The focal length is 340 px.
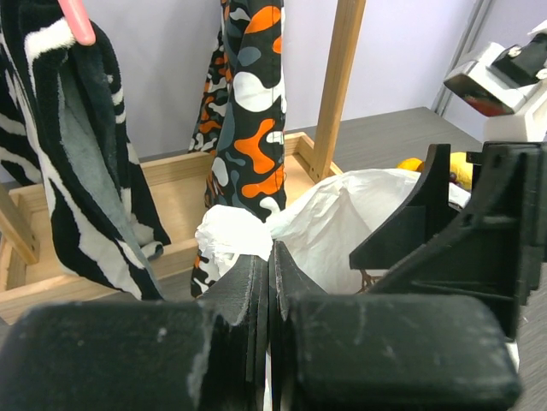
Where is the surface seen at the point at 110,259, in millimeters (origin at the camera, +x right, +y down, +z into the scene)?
(-188, 60, 383)

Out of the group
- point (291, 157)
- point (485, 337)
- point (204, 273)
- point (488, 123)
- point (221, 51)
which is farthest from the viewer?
point (291, 157)

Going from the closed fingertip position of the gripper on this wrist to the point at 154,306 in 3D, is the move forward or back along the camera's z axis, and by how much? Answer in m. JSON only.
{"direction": "back", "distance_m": 0.115}

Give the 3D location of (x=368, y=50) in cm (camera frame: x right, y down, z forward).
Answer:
(22.5, -37.2, 79.4)

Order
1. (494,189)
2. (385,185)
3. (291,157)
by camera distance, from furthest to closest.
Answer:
(291,157)
(385,185)
(494,189)

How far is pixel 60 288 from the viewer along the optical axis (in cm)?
43.5

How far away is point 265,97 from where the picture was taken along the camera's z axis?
262mm

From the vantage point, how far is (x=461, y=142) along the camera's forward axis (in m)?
0.856

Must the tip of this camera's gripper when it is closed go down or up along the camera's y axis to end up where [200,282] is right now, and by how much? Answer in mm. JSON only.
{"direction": "down", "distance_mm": 87}

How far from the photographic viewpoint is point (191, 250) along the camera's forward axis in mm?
492

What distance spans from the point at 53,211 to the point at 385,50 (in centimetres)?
78.2

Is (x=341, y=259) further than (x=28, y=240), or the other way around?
(x=28, y=240)

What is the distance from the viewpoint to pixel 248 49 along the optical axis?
0.245 meters

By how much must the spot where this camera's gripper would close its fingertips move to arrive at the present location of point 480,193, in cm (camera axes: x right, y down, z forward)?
(10.7, -2.5, 1.8)

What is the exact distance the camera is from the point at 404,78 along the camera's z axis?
35.17 inches

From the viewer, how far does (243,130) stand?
0.920ft

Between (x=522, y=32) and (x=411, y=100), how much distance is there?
0.922 feet

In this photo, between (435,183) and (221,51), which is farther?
(221,51)

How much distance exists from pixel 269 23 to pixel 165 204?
1.466 ft

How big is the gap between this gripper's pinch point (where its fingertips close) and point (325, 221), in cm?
22.8

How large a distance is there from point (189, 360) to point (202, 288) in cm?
46.0

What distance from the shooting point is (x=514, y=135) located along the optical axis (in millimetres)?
190

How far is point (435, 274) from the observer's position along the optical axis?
181 millimetres

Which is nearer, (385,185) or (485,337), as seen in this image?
(485,337)

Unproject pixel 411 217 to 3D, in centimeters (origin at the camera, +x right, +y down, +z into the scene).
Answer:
(10.7, 0.8, 26.1)

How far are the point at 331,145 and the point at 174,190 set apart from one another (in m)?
0.308

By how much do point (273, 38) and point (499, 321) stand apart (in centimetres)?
22.6
